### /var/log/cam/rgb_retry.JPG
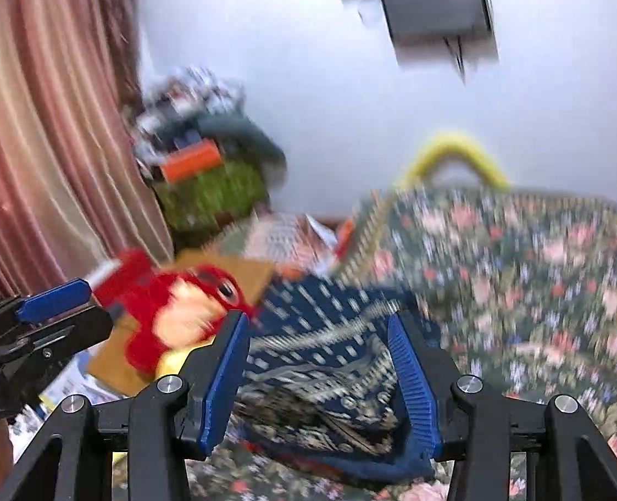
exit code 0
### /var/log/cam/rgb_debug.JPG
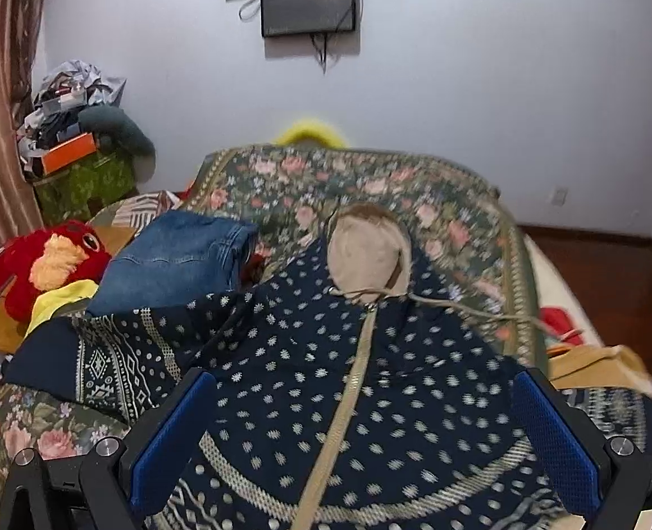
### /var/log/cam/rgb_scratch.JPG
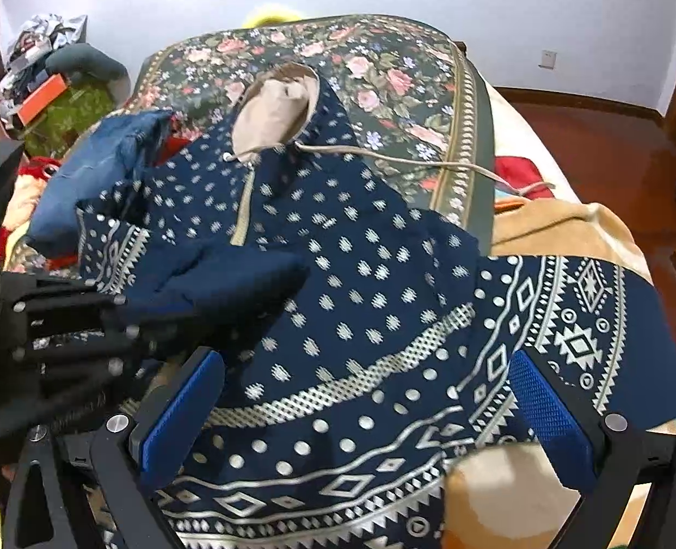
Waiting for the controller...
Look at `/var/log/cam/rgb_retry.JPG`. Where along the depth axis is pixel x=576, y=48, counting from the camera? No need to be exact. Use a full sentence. Pixel x=576, y=48 appears at a camera distance of 32 inches.
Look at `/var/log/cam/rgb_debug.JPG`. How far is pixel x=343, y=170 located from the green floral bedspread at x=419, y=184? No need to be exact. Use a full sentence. Between pixel x=343, y=170 and the green floral bedspread at x=419, y=184, the distance is 8 inches.
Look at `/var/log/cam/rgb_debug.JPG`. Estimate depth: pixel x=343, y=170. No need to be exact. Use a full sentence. Pixel x=343, y=170 lies at roughly 32 inches from the camera.
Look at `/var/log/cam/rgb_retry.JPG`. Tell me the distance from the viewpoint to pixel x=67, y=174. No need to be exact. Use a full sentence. Seen from the camera, pixel x=67, y=174 lies at a depth of 54 inches.
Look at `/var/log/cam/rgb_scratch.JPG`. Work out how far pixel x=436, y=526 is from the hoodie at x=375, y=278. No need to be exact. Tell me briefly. Straight-line distance, pixel x=436, y=526 to the hoodie at x=375, y=278: 7 inches.
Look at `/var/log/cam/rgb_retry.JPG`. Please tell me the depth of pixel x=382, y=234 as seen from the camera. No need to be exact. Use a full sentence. By my estimate, pixel x=382, y=234 is 26 inches from the camera.
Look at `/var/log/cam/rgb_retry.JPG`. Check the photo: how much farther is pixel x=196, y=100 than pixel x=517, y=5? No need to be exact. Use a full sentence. Pixel x=196, y=100 is farther from the camera than pixel x=517, y=5 by 27 inches.
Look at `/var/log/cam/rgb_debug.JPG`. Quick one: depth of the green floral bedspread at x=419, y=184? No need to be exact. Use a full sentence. The estimated depth of the green floral bedspread at x=419, y=184 from the camera is 27 inches.
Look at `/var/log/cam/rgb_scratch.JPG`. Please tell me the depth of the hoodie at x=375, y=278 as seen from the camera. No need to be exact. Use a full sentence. From the lens, the hoodie at x=375, y=278 is about 10 inches away.
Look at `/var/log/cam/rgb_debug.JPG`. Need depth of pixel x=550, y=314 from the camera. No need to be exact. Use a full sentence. The depth of pixel x=550, y=314 is 18 inches.
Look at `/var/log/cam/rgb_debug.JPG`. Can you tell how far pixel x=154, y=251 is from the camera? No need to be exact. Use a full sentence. Along the camera's viewing axis, pixel x=154, y=251 is 20 inches out.
